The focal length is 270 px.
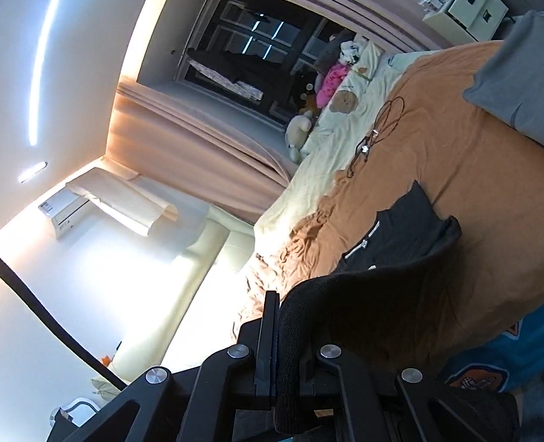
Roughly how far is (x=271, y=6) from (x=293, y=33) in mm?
391

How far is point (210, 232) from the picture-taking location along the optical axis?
234.6 cm

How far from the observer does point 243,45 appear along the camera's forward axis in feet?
8.292

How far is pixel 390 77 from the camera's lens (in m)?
1.198

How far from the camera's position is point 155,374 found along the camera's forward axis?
0.070 m

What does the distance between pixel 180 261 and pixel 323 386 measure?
2.076m

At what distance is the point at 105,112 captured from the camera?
1846mm

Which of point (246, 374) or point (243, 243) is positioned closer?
point (246, 374)

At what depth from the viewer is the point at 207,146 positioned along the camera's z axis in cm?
208.2

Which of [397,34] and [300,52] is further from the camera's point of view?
[300,52]

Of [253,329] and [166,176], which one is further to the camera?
[166,176]

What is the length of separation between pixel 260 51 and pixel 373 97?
69.85 inches

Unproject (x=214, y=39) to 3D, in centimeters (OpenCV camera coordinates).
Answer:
(-65.5, -201.0, 256.3)

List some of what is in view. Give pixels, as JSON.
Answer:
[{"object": "soft black knit garment", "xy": [373, 307]}, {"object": "bed", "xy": [502, 221]}]

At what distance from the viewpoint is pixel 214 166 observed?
84.86 inches

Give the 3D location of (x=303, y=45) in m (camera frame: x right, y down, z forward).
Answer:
(0.292, -1.744, 2.350)

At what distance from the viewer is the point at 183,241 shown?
217.8 cm

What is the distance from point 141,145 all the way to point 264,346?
2.548 metres
